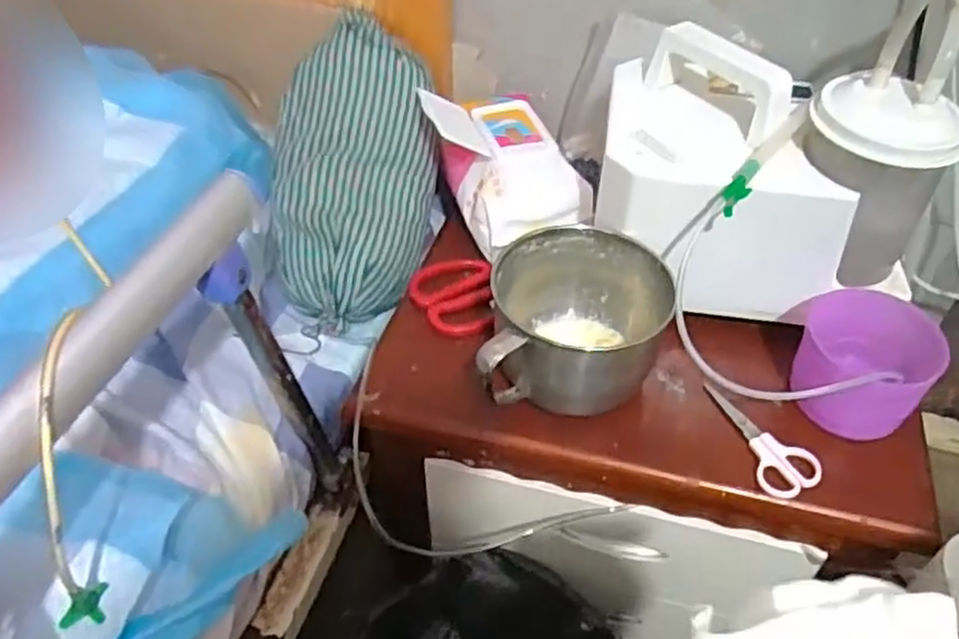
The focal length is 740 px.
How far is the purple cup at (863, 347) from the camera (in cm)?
59.0
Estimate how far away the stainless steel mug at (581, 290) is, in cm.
59.6
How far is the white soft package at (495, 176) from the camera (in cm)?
71.0
